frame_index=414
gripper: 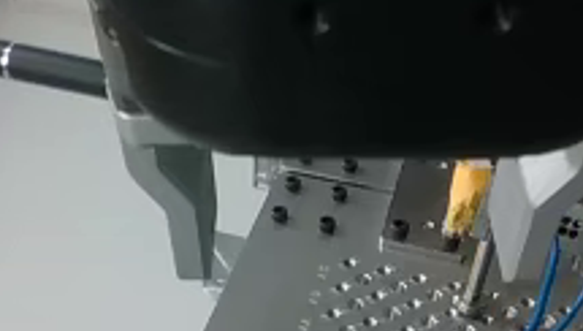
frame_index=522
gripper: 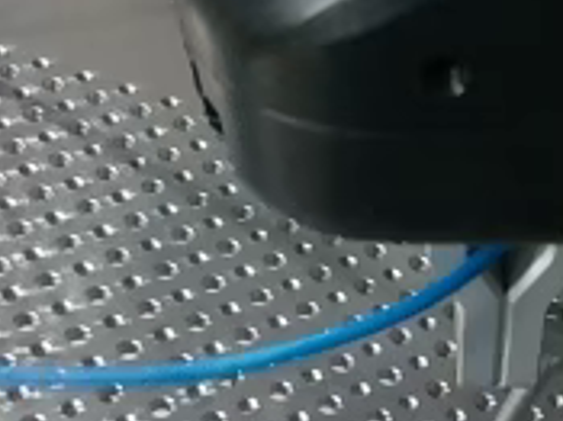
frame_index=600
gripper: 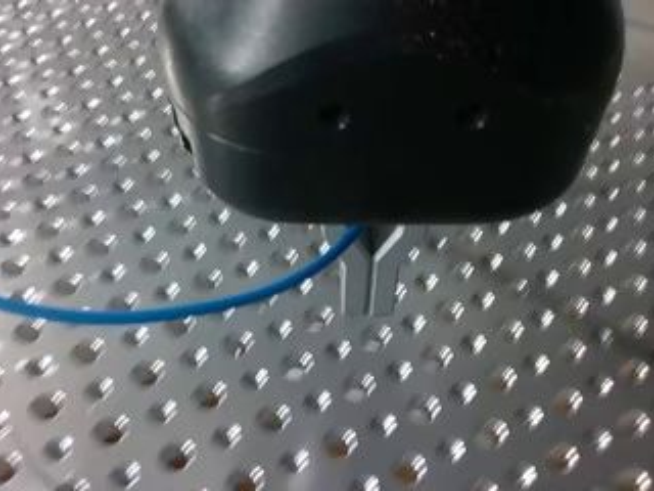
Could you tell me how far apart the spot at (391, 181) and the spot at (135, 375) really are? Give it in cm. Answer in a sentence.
Between the spot at (391, 181) and the spot at (135, 375), the distance is 12.2 centimetres.
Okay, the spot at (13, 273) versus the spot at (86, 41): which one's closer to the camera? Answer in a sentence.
Of the spot at (86, 41) and the spot at (13, 273), the one nearer the lens is the spot at (13, 273).
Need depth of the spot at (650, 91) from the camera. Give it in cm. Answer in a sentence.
Seen from the camera, the spot at (650, 91) lies at a depth of 32.1 centimetres.
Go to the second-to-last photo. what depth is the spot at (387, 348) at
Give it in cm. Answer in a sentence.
The spot at (387, 348) has a depth from the camera of 39.6 centimetres.
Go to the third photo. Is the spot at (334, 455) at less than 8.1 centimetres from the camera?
no
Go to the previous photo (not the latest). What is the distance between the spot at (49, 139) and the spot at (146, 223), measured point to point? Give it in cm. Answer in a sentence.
Taking depth into account, the spot at (49, 139) and the spot at (146, 223) are 6.3 centimetres apart.
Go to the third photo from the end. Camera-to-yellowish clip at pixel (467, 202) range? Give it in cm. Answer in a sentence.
By my estimate, the yellowish clip at pixel (467, 202) is 30.7 centimetres from the camera.
